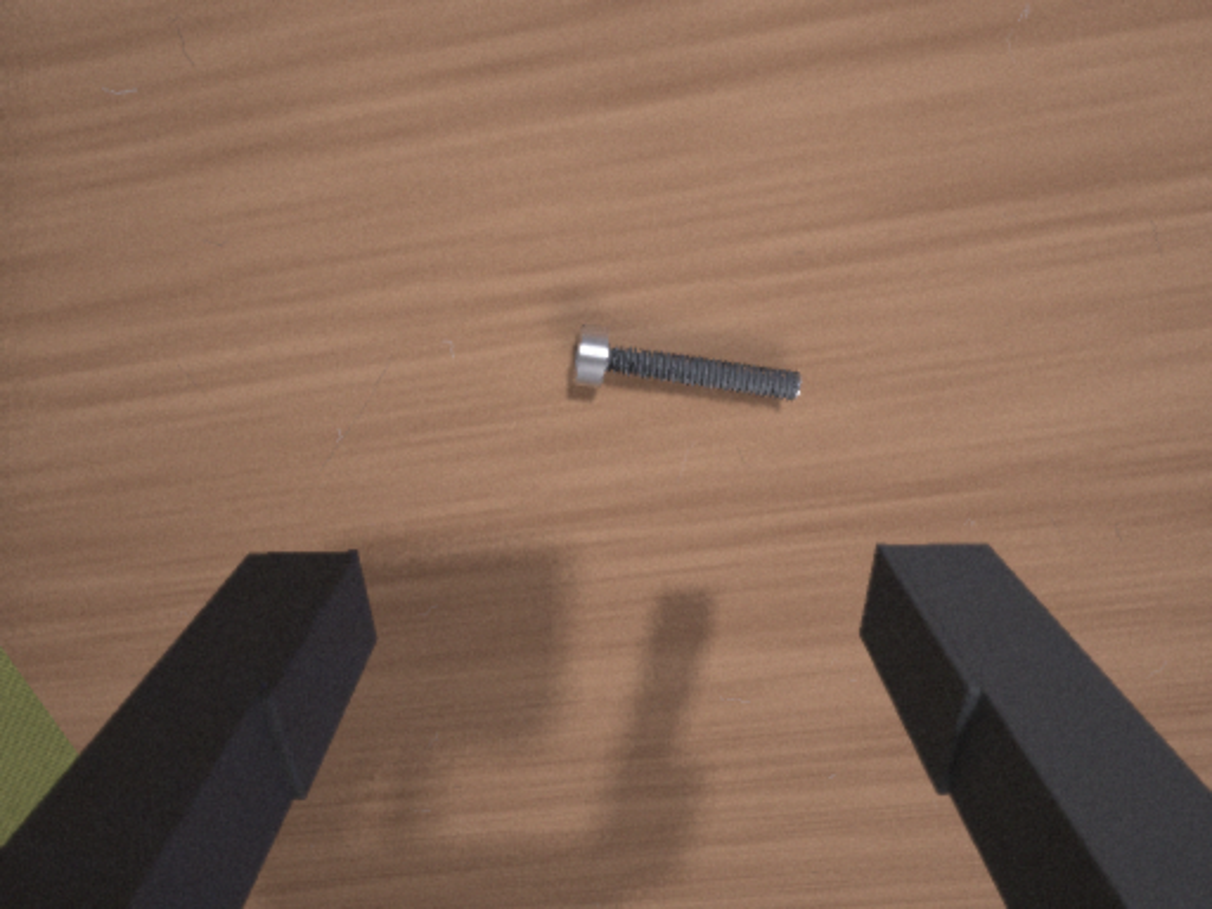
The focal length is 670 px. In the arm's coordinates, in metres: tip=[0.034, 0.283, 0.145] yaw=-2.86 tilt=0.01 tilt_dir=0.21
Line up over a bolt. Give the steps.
Bolt: at (678, 368)
Where the gripper would land: (617, 370)
Gap right in the image ≈ 0.016 m
Gap up in the image ≈ 0.001 m
Image right, in the arm's axes = (cos(yaw), sin(yaw)) = (cos(-2.86), sin(-2.86)) = (-0.961, -0.278)
Image up, in the arm's axes = (-sin(yaw), cos(yaw)) = (0.278, -0.961)
Move = gap right × image right + gap up × image up = 0.016 × (-0.961, -0.278) + 0.001 × (0.278, -0.961) = (-0.015, -0.005) m
Target = tip + move = (0.034, 0.283) + (-0.015, -0.005) = (0.019, 0.278) m
Length of the move = √((-0.015)² + (-0.005)²) = 0.016 m
Lined up before moving (within 0.02 m)? 0.016 < 0.02, so yes
